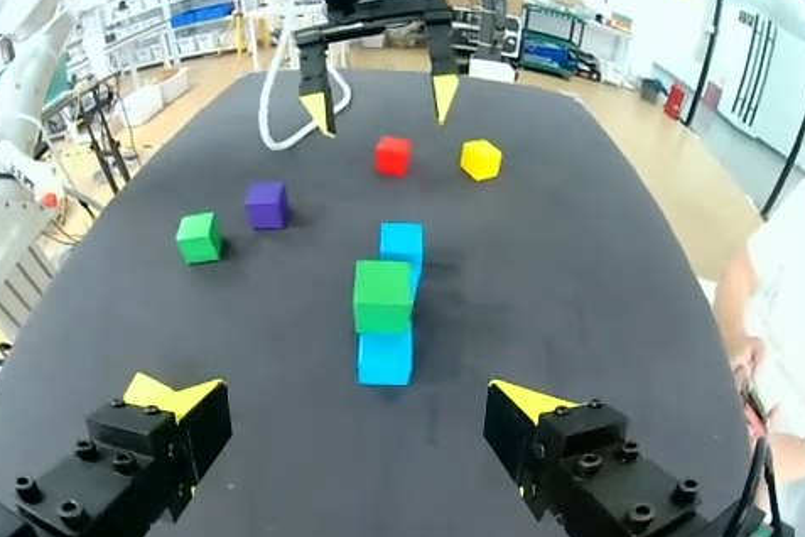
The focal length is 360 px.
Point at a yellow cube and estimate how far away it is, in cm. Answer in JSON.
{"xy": [481, 159], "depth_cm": 34.4}
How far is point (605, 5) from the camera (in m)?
2.886
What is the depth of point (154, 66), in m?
3.546
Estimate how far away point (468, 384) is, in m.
0.209
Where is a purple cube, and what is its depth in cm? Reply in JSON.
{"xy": [267, 196], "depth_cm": 29.2}
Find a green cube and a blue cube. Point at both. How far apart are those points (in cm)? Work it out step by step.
Green cube: at (383, 281), depth ~ 19.1 cm
Blue cube: at (383, 362), depth ~ 19.2 cm
Offset in the image plane ~ 4.5 cm
Depth offset = 19.2 - 19.1 = 0.1 cm
Total distance = sqrt(offset in the image plane**2 + depth offset**2) = sqrt(4.5**2 + 0.1**2) = 4.5 cm
